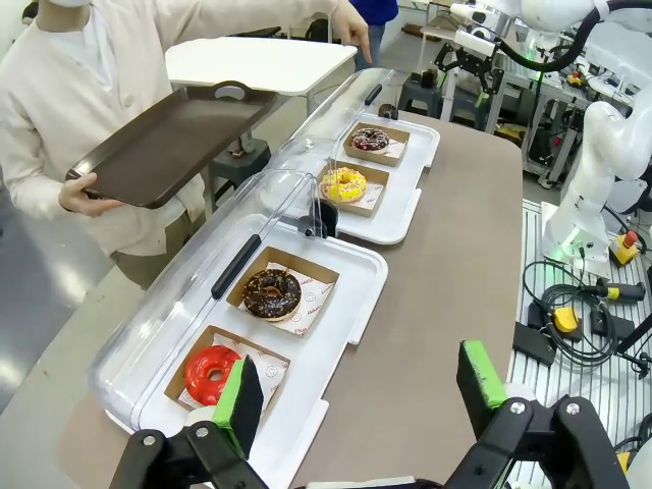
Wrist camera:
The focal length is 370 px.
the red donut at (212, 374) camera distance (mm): 488
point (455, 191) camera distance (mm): 806
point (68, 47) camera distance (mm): 410
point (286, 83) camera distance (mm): 1229
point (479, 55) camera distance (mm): 593
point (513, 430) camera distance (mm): 79
